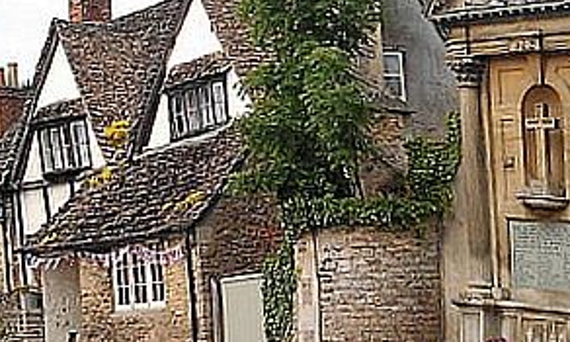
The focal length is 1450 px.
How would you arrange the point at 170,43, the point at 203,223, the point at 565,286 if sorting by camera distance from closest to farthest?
the point at 565,286
the point at 203,223
the point at 170,43

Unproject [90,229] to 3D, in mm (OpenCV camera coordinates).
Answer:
(-3279, 990, 24392)

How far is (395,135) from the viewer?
20.9 m

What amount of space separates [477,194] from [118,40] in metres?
14.0

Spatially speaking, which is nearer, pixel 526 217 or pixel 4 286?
pixel 526 217

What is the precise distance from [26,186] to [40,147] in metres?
0.96

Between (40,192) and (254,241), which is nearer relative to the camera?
(254,241)

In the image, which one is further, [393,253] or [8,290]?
[8,290]

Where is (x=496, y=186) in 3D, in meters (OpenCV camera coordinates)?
(2.61, 0.19, 18.06)

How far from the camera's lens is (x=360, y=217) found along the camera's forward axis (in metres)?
19.0

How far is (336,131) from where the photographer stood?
61.8 ft

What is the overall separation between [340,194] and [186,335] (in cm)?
388

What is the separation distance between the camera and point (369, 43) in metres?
20.5

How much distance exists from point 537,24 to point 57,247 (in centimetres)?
1054

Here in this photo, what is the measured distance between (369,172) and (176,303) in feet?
13.3

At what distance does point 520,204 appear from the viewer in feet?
58.2

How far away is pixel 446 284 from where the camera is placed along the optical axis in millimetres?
18974

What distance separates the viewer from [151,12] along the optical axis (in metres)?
31.5

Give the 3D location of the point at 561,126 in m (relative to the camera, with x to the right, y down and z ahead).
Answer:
(3.26, -0.53, 17.37)

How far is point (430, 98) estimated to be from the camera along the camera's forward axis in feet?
79.3

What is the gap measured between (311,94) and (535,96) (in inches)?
114

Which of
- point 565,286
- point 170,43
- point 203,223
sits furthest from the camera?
point 170,43

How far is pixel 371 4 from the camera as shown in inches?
769
